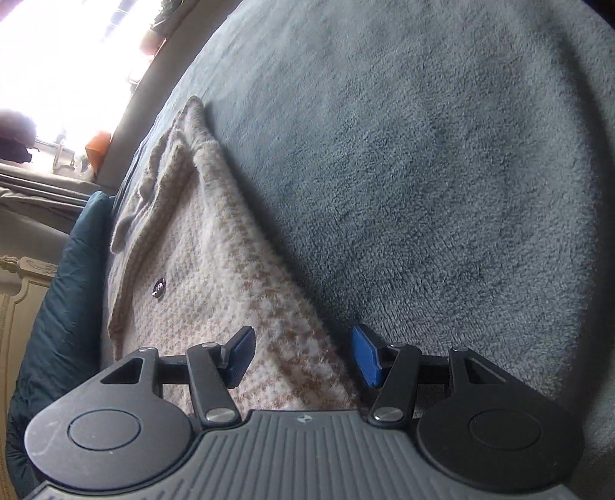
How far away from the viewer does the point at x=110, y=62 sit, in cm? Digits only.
141.9

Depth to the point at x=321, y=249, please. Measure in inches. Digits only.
7.3

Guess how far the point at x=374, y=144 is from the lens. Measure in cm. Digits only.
16.4

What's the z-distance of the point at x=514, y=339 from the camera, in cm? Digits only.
9.4

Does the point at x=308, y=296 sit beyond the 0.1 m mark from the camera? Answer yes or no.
yes

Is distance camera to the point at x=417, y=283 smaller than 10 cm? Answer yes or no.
no

